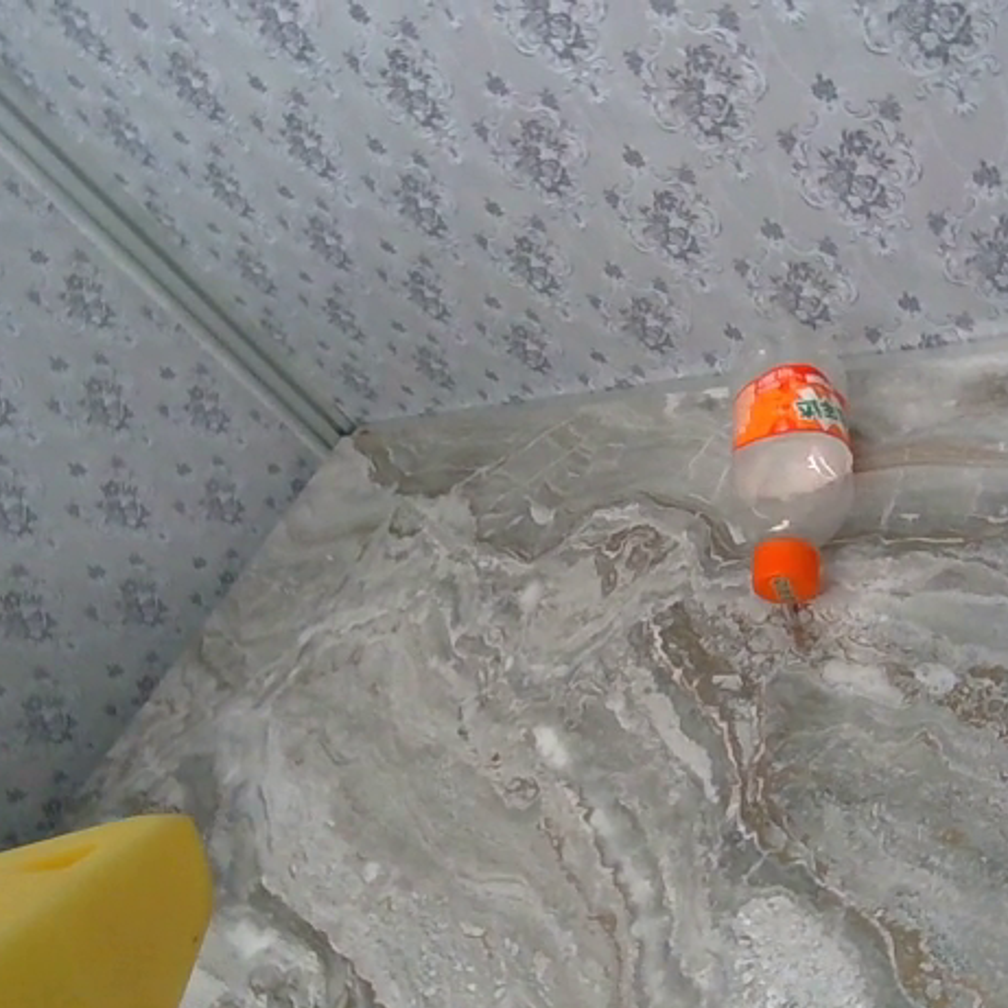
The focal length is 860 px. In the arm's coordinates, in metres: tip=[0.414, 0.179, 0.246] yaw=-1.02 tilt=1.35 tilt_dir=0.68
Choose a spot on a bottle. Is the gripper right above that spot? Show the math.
Bottle: at (792, 453)
Going straight down, the gripper lands: below the image
Gap right in the image ~ 0.000 m
Gap up in the image ~ 0.277 m
Image right, in the arm's axes = (cos(yaw), sin(yaw)) = (cos(-1.02), sin(-1.02)) = (0.523, -0.852)
Image up, in the arm's axes = (-sin(yaw), cos(yaw)) = (0.852, 0.523)
Move = gap right * image right + gap up * image up = 0.000 * (0.523, -0.852) + 0.277 * (0.852, 0.523) = (0.236, 0.145) m
Target = tip + move = (0.414, 0.179) + (0.236, 0.145) = (0.650, 0.324) m
Distance to move = sqrt(0.236**2 + 0.145**2) = 0.277 m
Lined up (within 0.02 m)? 0.277 >= 0.02, so no
